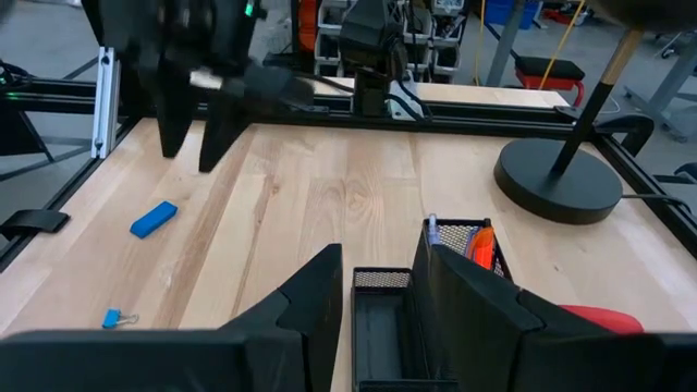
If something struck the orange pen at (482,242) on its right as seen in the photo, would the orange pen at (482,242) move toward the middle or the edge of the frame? the middle
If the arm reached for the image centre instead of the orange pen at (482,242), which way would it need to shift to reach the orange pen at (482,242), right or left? right
